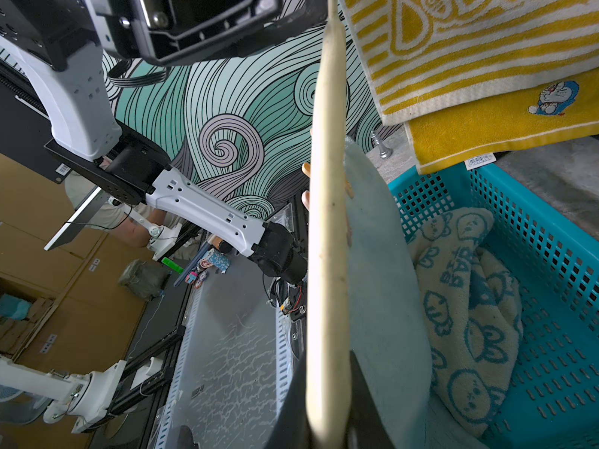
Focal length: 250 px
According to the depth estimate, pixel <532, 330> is 11 in from the camera.
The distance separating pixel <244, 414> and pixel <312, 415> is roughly 21 in.
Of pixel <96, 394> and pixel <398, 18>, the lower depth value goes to pixel <398, 18>.
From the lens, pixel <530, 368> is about 10 in away.
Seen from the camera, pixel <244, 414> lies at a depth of 19 in.
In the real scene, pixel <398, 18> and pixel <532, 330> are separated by 14 in, point to point.
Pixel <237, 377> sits 22 in from the camera.
